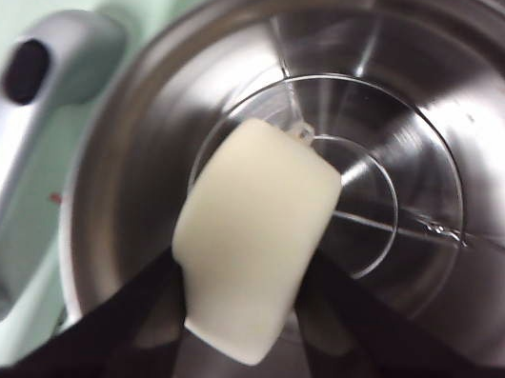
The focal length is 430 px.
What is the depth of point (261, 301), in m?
0.094
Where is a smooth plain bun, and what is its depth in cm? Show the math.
Position in the image: (254, 240)
Opposite edges: (202, 339), (290, 134)
Apparent size = sqrt((290 - 202)**2 + (339 - 134)**2) = 223 px
Physical size ~ 5.3 cm
Depth = focal length * physical size / apparent size = 430 * 5.3 / 223 = 10.2 cm
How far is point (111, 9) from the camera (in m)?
0.179
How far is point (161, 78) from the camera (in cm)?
14.4
